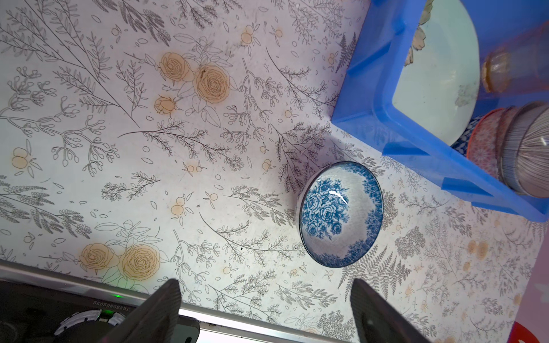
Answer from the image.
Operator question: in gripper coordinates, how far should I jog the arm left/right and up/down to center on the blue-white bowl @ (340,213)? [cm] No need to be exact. right by 11 and down by 7
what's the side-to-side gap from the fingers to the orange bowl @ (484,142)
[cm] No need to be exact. right by 30
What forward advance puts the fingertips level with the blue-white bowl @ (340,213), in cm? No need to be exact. 16
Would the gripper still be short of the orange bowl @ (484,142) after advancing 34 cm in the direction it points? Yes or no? No.
